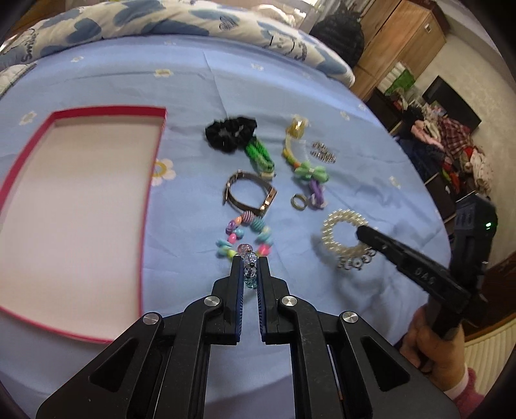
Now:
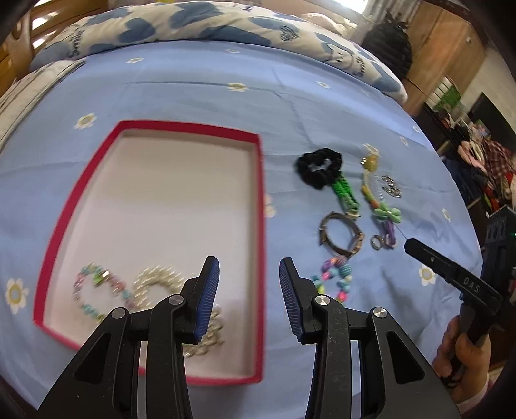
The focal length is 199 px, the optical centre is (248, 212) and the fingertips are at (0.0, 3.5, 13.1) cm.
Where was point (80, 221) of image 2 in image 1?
[13, 203]
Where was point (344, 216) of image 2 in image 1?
[256, 176]
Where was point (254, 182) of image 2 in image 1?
[154, 150]
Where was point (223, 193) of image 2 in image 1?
[126, 163]
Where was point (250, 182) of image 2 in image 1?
[154, 151]
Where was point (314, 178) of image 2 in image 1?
[222, 142]
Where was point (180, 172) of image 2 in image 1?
[93, 149]
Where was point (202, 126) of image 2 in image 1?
[118, 108]
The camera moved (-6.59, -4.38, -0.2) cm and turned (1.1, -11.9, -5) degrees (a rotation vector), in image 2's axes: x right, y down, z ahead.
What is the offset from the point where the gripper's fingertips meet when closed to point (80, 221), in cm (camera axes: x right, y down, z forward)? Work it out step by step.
Same point in image 1: (13, 203)
Lens distortion: too large to triangulate
Estimated depth ≈ 16.5 cm
Right of the camera ≈ -18.9 cm
Down from the camera ≈ 1.1 cm
Offset = (right, down, depth) - fingertips = (-18.9, 1.1, 16.5) - (0.0, 3.5, 13.1) = (-18.9, -2.4, 3.4) cm
Between the fingers? no
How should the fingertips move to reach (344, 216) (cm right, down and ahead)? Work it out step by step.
Same point in image 1: (256, 176)
Lens distortion: too large to triangulate
Estimated depth ≈ 25.0 cm
Right of the camera ≈ 13.1 cm
Down from the camera ≈ 0.5 cm
Offset = (right, down, depth) - fingertips = (13.1, 0.5, 25.0) - (0.0, 3.5, 13.1) = (13.1, -3.0, 11.9) cm
Between the fingers? no
